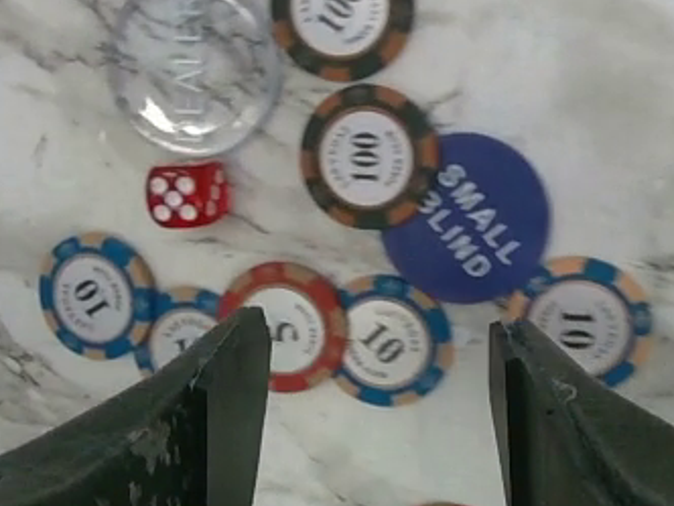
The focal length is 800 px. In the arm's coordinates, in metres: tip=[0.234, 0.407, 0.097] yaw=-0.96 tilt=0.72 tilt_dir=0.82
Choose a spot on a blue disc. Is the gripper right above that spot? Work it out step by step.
Blue disc: pixel (472, 246)
Spot straight below the gripper: (444, 257)
Offset right in the image ≈ 0.008 m
Offset up in the image ≈ 0.003 m
Image right, in the arm's axes = (cos(yaw), sin(yaw)) = (cos(-0.96), sin(-0.96)) = (0.574, -0.819)
Image up, in the arm's axes = (-sin(yaw), cos(yaw)) = (0.819, 0.574)
Move = offset right × image right + offset up × image up = 0.008 × (0.574, -0.819) + 0.003 × (0.819, 0.574) = (0.007, -0.005) m
New position = tip + move = (0.234, 0.407) + (0.007, -0.005) = (0.241, 0.402) m
Distance to move = √(0.007² + (-0.005)²) = 0.009 m
Lined up (within 0.02 m)? 0.009 < 0.02, so yes
